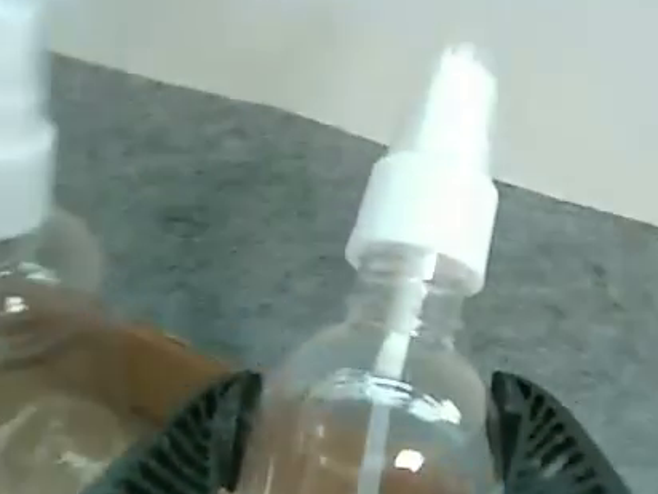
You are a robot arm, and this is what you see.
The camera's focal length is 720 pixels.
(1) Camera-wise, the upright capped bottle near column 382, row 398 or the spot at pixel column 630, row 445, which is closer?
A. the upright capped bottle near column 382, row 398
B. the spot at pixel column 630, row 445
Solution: A. the upright capped bottle near column 382, row 398
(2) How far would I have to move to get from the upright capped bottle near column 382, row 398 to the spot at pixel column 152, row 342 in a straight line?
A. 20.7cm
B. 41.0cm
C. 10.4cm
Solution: C. 10.4cm
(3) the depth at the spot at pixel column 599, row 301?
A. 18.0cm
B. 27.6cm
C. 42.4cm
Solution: B. 27.6cm
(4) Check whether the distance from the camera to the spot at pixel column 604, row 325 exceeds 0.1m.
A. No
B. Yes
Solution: B. Yes
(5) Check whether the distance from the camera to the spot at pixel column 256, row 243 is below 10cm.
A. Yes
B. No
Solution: B. No
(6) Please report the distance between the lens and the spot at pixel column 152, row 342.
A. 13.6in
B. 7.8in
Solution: B. 7.8in
